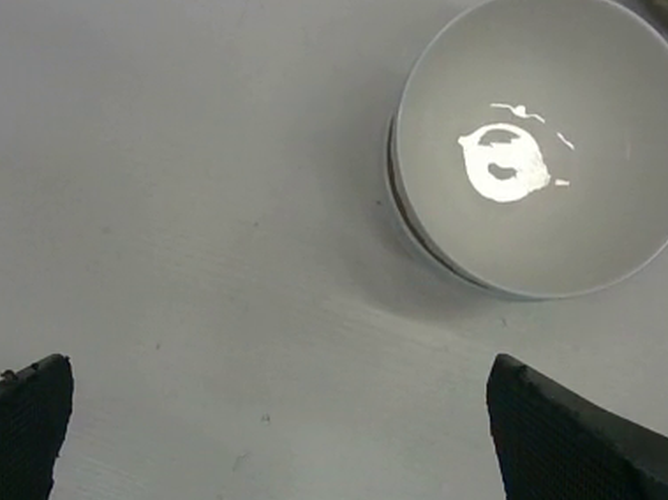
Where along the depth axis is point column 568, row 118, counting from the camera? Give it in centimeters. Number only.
30.8
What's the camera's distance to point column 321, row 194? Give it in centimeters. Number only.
34.0
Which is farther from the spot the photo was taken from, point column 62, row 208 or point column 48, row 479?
point column 62, row 208
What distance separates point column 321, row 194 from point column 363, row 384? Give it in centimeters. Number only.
9.5
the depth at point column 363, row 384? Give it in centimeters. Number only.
32.7
